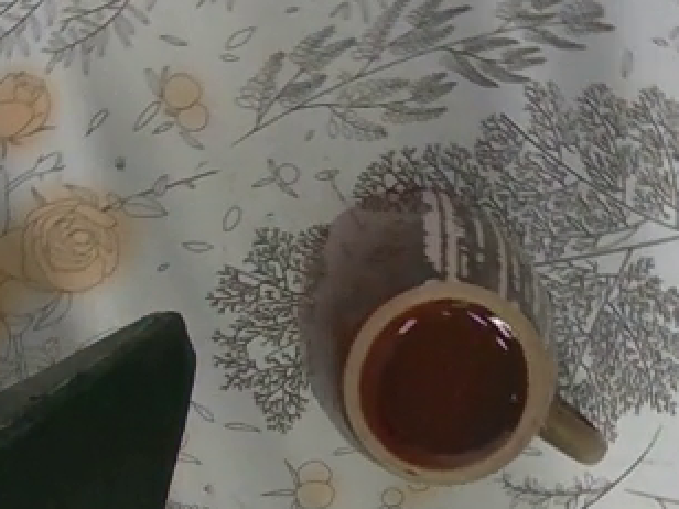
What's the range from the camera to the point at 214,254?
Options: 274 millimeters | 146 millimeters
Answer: 274 millimeters
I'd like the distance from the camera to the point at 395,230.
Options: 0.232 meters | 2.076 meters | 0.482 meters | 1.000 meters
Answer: 0.232 meters
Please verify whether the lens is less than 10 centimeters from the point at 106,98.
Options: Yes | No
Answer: No
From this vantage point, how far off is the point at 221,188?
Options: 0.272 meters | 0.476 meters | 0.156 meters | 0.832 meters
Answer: 0.272 meters
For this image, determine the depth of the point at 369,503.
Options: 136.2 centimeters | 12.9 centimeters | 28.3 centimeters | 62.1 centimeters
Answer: 28.3 centimeters
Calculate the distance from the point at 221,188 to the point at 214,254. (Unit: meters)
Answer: 0.019 meters
